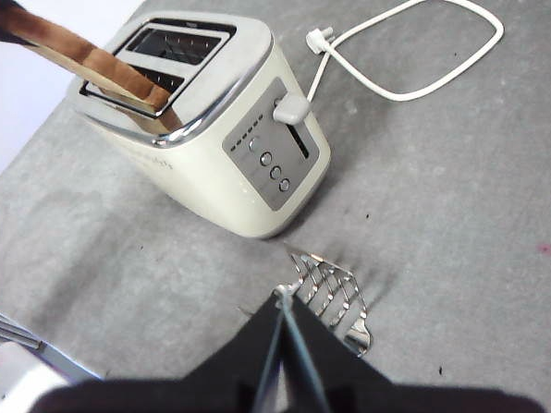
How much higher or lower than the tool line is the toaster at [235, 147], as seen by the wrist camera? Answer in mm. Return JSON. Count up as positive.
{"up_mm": 2}
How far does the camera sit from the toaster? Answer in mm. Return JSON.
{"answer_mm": 354}
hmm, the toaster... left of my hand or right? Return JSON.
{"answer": "left"}
